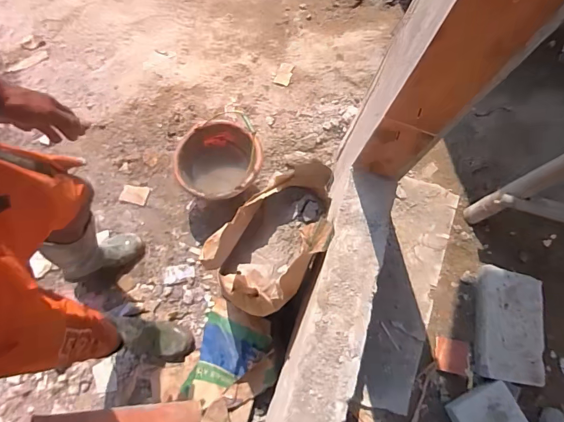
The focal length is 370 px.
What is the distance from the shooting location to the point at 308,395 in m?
0.795

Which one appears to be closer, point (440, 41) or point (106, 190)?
point (440, 41)

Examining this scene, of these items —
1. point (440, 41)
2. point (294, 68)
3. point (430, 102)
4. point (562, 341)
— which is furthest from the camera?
point (294, 68)

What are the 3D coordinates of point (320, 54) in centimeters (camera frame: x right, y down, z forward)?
(15.8, -64.4, 152.5)

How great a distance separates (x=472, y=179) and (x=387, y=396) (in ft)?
2.788

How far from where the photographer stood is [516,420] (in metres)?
1.098

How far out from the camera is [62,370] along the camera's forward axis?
1.165 meters

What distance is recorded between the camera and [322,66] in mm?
1502

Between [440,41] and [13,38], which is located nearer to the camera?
[440,41]

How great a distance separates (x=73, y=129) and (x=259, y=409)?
0.960 m

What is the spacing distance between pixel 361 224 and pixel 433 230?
0.542 meters

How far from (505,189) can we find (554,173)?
145mm

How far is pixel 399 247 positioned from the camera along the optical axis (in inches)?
52.72

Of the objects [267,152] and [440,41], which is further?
[267,152]

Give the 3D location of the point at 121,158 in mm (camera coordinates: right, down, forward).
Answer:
(-602, -197, 1401)

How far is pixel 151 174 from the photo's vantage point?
138.0 centimetres

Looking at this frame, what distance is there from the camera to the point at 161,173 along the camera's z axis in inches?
54.29

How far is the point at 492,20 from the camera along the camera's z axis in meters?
0.459

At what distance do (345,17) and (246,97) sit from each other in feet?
1.890

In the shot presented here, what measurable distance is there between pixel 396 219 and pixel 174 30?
1.196 metres

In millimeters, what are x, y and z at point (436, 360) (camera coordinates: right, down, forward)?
(502, 487, 1201)

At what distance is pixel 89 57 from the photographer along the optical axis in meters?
1.506

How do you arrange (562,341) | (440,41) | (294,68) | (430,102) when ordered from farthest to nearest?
(294,68)
(562,341)
(430,102)
(440,41)
